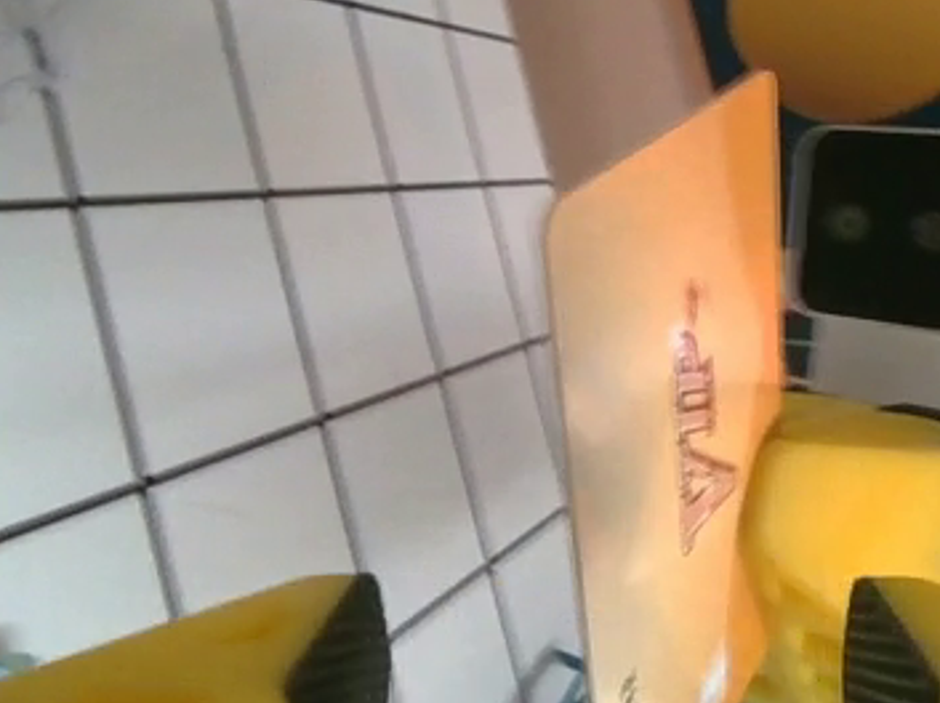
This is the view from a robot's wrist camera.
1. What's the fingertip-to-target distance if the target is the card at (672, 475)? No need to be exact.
3 centimetres
